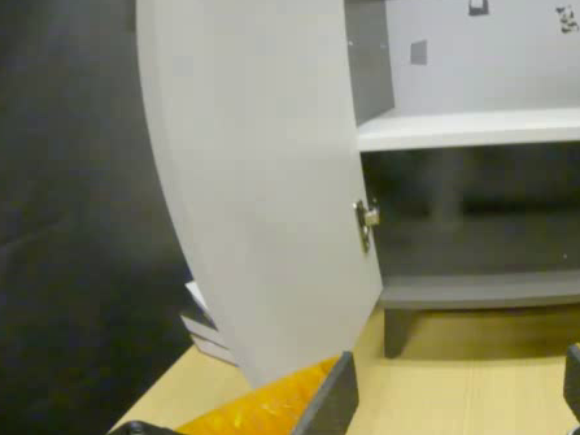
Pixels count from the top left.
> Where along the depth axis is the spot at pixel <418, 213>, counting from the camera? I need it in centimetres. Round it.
roughly 62 cm
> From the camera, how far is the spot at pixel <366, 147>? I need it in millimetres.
roughly 394 mm
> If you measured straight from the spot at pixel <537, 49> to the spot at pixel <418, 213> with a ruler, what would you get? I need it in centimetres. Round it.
roughly 35 cm
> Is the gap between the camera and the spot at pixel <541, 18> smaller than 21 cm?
no
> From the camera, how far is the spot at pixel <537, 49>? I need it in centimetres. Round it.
roughly 49 cm
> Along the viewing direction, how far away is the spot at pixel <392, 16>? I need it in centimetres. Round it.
roughly 57 cm
